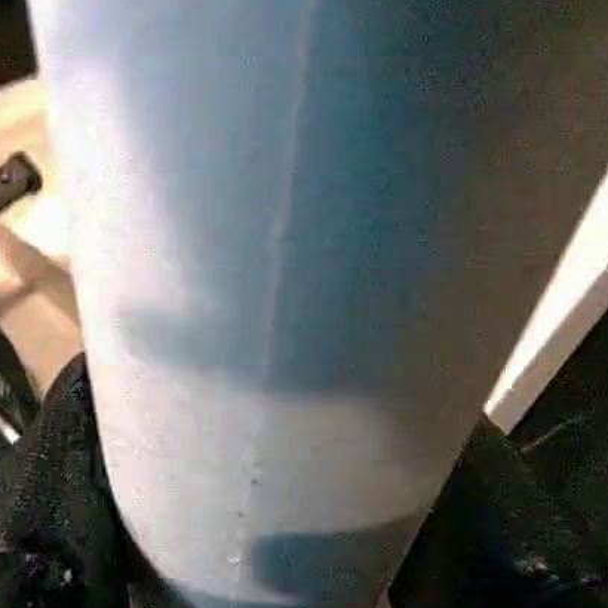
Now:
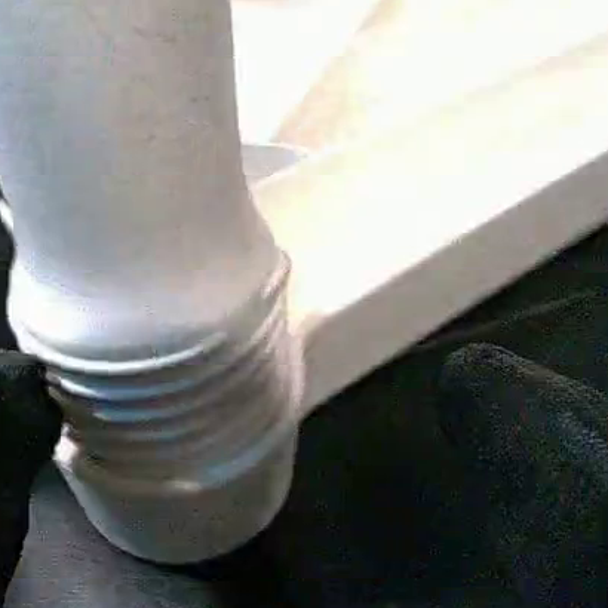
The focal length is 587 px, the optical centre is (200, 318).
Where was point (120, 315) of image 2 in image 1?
out of view
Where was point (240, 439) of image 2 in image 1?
out of view
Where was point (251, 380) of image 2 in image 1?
out of view
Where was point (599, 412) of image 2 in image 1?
on the gripper
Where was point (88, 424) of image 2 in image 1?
on the gripper
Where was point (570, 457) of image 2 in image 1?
on the gripper
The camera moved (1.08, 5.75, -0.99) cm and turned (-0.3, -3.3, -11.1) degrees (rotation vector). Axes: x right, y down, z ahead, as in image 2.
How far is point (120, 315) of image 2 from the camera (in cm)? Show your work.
Same point in image 1: out of view, so can't triangulate
Estimated depth ≈ 8.7 cm
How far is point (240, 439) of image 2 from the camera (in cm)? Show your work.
Same point in image 1: out of view, so can't triangulate
Estimated depth ≈ 10.9 cm
